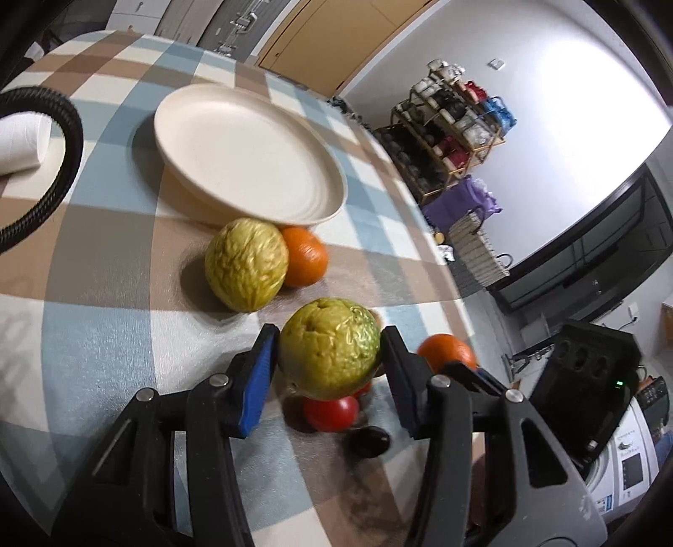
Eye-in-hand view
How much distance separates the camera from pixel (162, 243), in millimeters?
142

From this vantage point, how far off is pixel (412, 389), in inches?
2.7

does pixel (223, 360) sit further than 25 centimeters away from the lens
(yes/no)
No

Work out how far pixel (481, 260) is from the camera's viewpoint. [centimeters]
110.2

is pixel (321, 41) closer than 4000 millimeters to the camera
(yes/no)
Yes

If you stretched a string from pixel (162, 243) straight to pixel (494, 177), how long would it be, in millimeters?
2061

